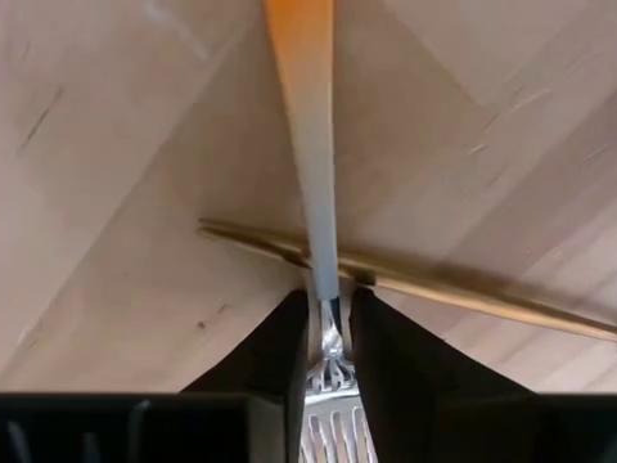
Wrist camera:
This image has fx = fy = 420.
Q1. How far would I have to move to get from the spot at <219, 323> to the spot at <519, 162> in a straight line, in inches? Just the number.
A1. 3.3

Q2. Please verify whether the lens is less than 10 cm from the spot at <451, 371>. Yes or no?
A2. yes

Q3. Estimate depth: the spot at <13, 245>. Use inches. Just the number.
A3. 3.6

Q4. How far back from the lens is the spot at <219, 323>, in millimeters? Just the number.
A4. 110

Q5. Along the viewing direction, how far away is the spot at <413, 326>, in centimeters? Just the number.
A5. 8.4

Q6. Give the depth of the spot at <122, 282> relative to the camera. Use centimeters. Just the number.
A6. 9.9

